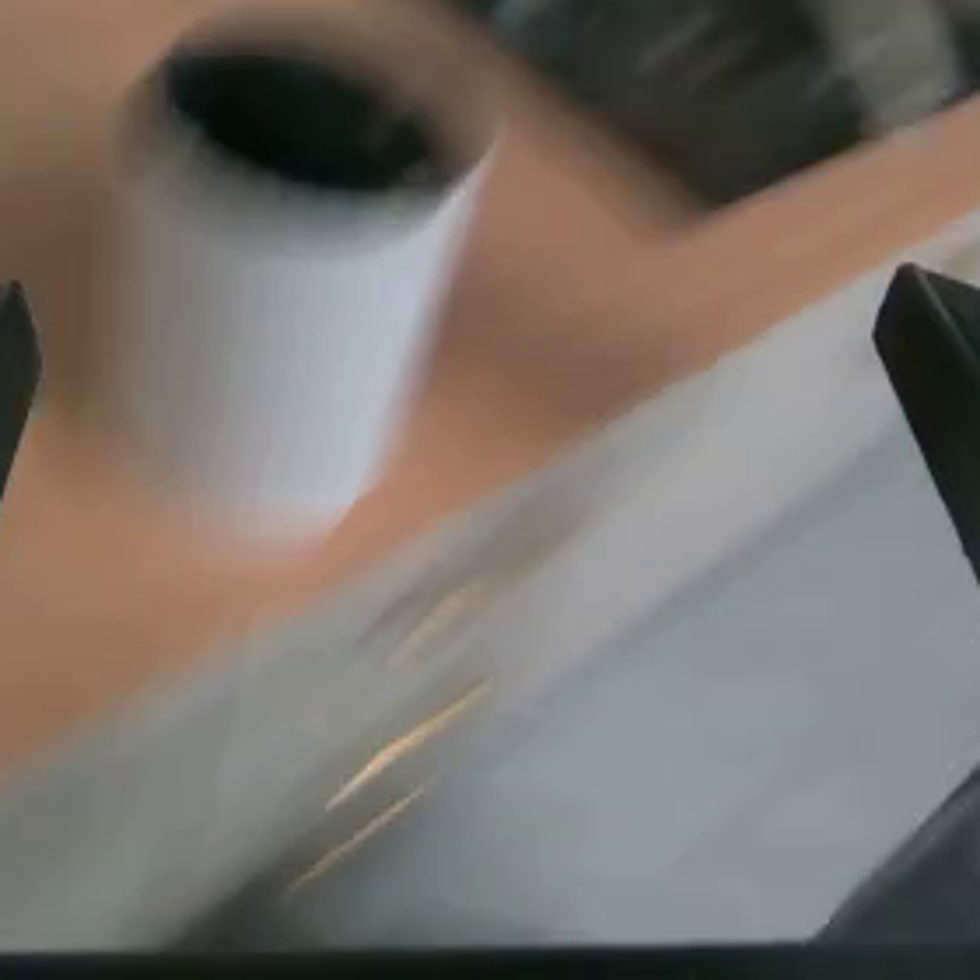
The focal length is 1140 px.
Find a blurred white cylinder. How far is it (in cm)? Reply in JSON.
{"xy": [281, 278], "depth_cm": 42.7}
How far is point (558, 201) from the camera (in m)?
0.830
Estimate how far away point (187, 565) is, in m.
0.543
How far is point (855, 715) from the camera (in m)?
1.368
